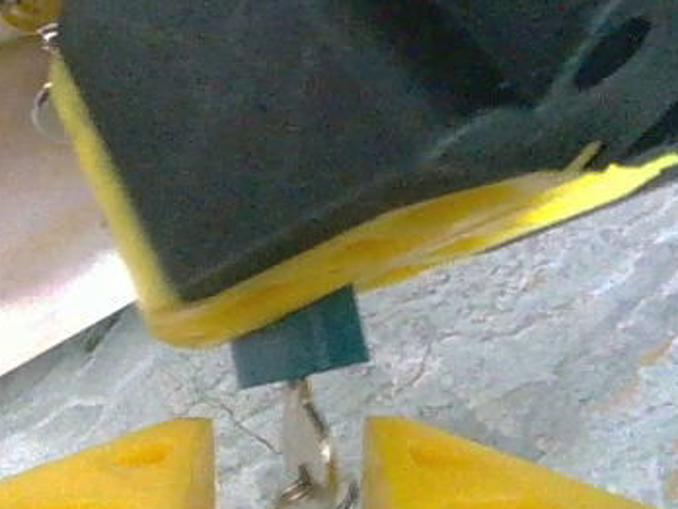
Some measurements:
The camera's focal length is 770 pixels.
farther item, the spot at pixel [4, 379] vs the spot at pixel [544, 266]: the spot at pixel [544, 266]
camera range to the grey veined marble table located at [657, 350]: 6.6 inches
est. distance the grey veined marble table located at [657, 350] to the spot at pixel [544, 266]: 1.1 inches
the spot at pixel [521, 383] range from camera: 6.4 inches
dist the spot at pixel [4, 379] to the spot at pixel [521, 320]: 4.3 inches
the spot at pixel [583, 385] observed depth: 6.4 inches
